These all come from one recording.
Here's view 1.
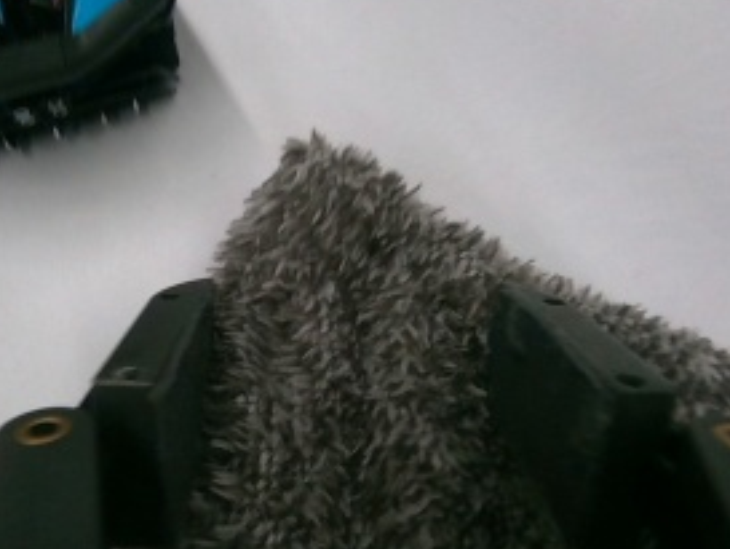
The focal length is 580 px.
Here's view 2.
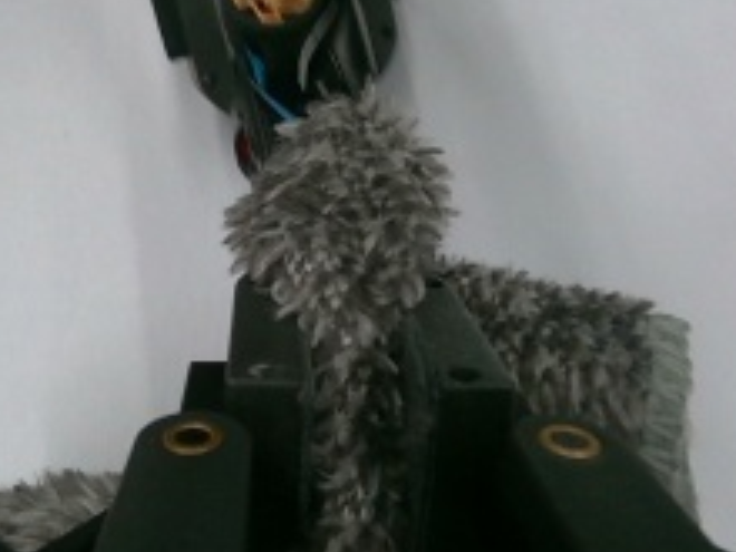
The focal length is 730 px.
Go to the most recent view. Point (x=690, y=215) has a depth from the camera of 21.2 centimeters.
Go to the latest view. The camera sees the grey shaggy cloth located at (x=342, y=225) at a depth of 9.4 centimeters.
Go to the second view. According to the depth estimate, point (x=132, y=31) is 22.4 centimeters from the camera.
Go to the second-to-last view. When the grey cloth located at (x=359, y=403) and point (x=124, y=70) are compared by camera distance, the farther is point (x=124, y=70).
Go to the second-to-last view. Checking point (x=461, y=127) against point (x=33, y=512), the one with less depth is point (x=33, y=512).
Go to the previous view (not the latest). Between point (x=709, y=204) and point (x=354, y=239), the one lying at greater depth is point (x=709, y=204).
